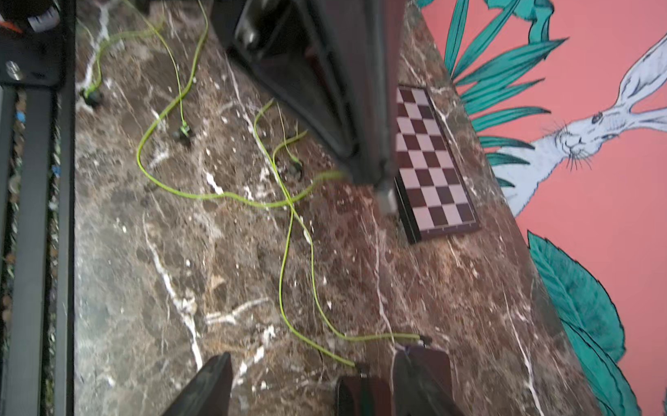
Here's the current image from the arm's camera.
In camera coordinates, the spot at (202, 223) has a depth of 30.7 cm.
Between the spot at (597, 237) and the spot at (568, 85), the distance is 25.9 cm.
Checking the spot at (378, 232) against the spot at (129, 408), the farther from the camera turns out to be the spot at (378, 232).
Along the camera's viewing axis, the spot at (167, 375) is 24.4 cm out.
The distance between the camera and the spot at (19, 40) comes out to 27.4 cm.
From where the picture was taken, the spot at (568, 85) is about 53.9 cm away.
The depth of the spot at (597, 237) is 52.4 cm.
